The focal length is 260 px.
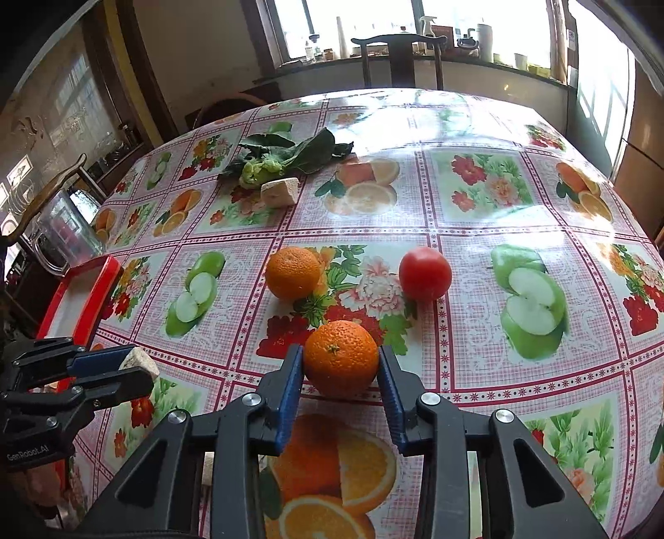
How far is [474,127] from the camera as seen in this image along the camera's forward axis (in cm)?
24.0

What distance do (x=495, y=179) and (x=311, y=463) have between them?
26.7 centimetres

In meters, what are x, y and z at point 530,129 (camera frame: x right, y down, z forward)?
(0.269, -0.218, 0.229)

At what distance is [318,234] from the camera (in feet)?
0.664

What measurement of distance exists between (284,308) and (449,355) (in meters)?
0.106

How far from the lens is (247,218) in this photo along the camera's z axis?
0.237m

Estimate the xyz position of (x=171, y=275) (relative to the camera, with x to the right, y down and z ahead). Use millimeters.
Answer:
(-163, -9, 211)

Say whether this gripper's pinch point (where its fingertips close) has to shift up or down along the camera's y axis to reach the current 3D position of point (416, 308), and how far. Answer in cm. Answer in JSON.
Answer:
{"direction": "up", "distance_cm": 2.2}

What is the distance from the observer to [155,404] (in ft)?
0.436

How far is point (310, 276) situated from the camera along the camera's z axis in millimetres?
152

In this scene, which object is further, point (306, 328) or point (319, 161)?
point (319, 161)

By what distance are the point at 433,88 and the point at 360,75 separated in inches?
15.35

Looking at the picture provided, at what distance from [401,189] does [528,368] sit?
17.8 centimetres

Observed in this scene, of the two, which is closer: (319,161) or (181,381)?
(181,381)

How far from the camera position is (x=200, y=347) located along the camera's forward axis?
0.515ft

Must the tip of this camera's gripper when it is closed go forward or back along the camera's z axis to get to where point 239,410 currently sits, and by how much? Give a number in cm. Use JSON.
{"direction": "back", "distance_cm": 5.8}

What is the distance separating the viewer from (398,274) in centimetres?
16.6

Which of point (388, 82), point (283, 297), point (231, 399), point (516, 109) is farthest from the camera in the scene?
point (388, 82)

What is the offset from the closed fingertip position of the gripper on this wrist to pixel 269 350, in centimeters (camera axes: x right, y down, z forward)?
(-4.3, 0.4, 1.9)

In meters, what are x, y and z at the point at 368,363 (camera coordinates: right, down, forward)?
(0.013, 0.033, 0.105)

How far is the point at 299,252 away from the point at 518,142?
11.24 inches

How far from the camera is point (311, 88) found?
115.0cm

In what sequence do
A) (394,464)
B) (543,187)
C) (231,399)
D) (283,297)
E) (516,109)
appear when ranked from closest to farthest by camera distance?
(394,464) < (231,399) < (283,297) < (543,187) < (516,109)

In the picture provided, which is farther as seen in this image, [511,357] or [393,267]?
[393,267]

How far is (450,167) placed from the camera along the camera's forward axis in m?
0.215

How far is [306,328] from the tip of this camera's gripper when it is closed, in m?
0.033

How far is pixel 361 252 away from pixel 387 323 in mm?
60
